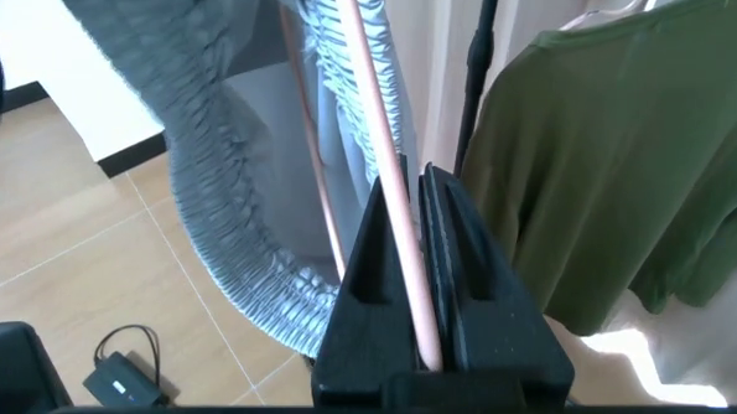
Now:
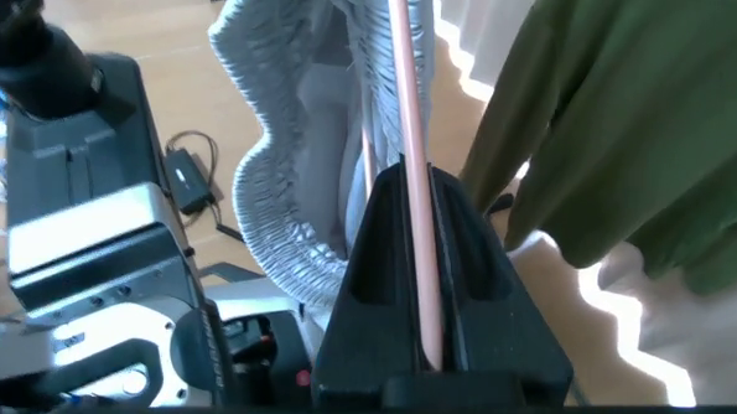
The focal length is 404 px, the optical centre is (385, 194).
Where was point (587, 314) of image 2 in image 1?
[601, 360]
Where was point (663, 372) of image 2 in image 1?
[697, 397]
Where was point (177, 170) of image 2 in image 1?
[115, 382]
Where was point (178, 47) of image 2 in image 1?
[85, 238]
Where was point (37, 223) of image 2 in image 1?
out of view
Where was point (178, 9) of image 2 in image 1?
[75, 197]
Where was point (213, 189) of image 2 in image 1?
[163, 385]
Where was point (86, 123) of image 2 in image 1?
out of view
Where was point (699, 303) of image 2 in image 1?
[699, 319]
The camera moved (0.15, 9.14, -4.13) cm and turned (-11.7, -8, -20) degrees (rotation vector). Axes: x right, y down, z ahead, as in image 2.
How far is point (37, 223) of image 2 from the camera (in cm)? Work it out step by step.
Same point in image 1: out of view, so can't triangulate
Estimated depth ≈ 37.4 cm
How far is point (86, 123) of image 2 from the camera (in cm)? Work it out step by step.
Same point in image 1: out of view, so can't triangulate
Estimated depth ≈ 43.5 cm
